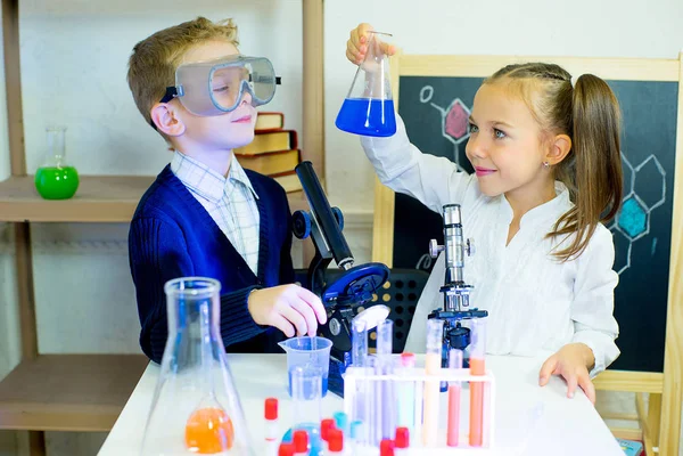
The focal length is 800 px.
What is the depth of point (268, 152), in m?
1.93
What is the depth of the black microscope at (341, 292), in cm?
126.4
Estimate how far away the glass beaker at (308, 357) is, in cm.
118.9
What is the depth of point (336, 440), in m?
1.02
